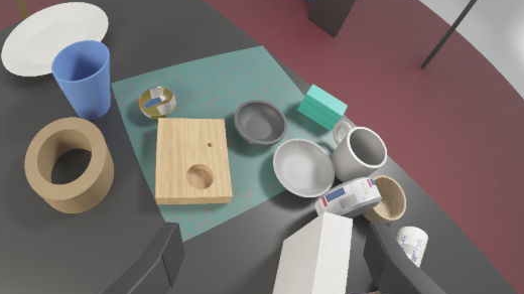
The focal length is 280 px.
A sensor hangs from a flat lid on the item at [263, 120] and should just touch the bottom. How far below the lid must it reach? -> 0.02 m
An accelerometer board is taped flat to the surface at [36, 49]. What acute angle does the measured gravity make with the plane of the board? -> 90 deg
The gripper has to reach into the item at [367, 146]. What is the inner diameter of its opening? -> 0.06 m
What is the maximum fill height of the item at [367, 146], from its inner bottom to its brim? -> 0.05 m
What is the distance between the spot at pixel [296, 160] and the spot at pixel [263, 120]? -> 0.08 m
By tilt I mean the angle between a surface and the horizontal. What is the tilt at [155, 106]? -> 0 deg
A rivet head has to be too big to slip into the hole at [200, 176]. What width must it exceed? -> 0.04 m
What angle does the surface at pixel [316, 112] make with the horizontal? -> 90 deg
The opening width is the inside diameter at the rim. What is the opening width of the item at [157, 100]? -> 0.05 m
